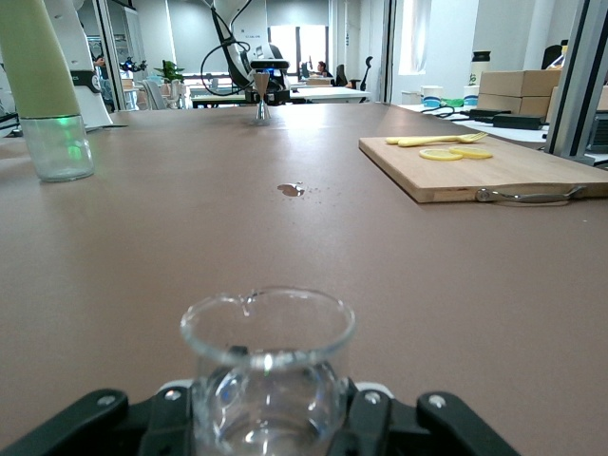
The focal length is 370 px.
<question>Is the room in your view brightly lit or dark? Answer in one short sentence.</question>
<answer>The room is brightly lit.</answer>
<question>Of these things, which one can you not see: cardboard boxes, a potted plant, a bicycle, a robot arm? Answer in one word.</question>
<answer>Bicycle</answer>
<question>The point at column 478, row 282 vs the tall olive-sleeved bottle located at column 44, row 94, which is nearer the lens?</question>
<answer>the point at column 478, row 282</answer>
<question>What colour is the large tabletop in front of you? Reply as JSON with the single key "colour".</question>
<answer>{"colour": "brown"}</answer>
